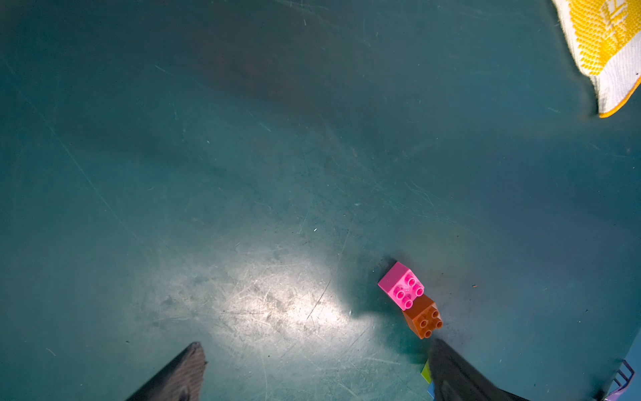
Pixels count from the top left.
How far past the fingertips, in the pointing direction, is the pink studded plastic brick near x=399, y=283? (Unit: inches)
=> about 4.0 inches
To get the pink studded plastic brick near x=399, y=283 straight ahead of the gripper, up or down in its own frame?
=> down
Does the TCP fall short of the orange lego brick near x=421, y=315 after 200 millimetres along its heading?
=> no
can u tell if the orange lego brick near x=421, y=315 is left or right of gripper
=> right
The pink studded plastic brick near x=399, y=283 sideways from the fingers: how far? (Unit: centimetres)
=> 7.9 centimetres to the right
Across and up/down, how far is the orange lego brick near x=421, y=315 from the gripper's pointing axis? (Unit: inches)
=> 4.3 inches to the right / 4.4 inches down
